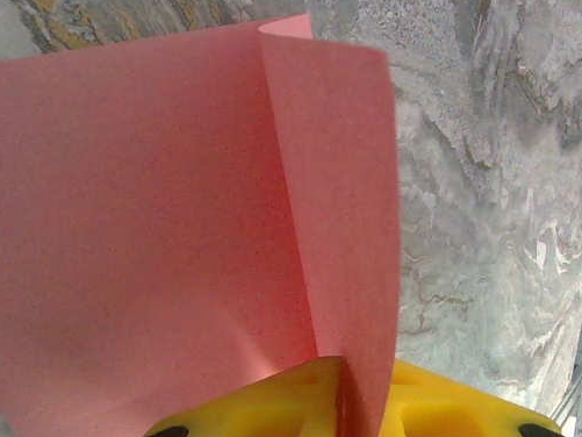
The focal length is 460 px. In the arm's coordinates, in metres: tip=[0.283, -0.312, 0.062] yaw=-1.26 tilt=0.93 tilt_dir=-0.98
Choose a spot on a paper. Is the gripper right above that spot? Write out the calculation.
Paper: at (165, 231)
Where the gripper would land: (229, 324)
Offset right in the image ≈ -0.014 m
Offset up in the image ≈ 0.028 m
Image right, in the arm's axes = (cos(yaw), sin(yaw)) = (cos(-1.26), sin(-1.26)) = (0.306, -0.952)
Image up, in the arm's axes = (-sin(yaw), cos(yaw)) = (0.952, 0.306)
Move = offset right × image right + offset up × image up = -0.014 × (0.306, -0.952) + 0.028 × (0.952, 0.306) = (0.022, 0.022) m
Goal = tip + move = (0.283, -0.312) + (0.022, 0.022) = (0.305, -0.290) m
Distance to move = √(0.022² + 0.022²) = 0.031 m
Lined up (within 0.02 m)? 0.031 ≥ 0.02, so no
